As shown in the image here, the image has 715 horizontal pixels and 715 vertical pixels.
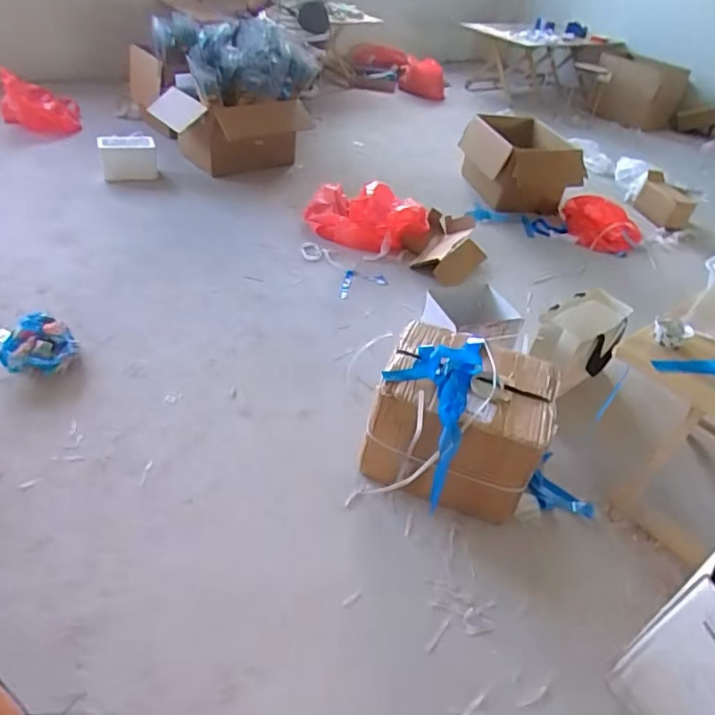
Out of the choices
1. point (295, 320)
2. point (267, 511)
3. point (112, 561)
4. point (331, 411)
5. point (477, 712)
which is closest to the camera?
point (477, 712)

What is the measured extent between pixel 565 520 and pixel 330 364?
819 mm

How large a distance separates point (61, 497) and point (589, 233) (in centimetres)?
249.3

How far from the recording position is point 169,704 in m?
1.042

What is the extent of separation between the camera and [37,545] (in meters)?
1.236

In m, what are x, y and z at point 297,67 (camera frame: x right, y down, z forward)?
(-0.264, -1.280, 2.421)

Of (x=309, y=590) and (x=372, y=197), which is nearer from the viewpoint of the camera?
(x=309, y=590)

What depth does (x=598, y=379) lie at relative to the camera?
74.65 inches

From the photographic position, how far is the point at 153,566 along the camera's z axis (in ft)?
4.060

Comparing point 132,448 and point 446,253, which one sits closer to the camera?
point 132,448

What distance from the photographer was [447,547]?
136.3cm

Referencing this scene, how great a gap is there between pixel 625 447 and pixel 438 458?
0.677 m

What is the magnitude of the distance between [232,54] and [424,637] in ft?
7.791

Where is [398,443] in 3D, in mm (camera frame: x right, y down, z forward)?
(101, 210, 1359)

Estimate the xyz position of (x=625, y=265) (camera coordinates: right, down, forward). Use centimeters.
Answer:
(125.5, -43.1, 259.6)

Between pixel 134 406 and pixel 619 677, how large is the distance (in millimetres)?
1363

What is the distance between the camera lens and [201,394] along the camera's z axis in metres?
1.680

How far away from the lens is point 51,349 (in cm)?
160.1

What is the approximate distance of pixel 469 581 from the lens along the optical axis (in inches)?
51.70

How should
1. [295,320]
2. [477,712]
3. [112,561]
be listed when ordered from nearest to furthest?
[477,712], [112,561], [295,320]

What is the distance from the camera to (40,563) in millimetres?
1204

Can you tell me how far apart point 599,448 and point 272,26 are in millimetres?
2098
